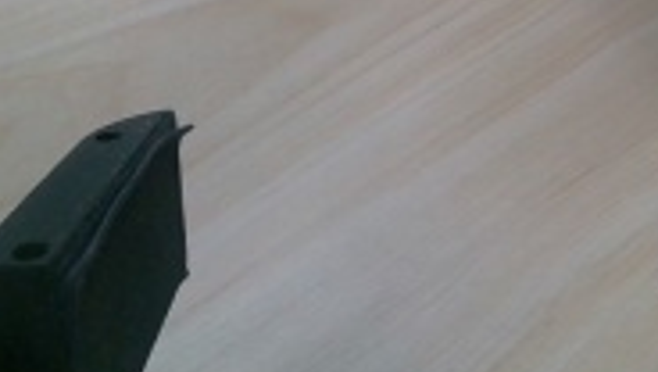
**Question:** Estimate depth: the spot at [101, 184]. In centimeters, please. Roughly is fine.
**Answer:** 8

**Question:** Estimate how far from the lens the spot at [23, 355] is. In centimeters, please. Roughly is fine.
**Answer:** 7

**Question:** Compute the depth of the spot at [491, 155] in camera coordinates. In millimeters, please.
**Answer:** 193

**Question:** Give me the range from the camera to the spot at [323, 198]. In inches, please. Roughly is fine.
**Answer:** 7

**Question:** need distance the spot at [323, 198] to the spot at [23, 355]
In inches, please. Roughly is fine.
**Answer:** 4

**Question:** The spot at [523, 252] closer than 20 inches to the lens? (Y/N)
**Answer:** Y

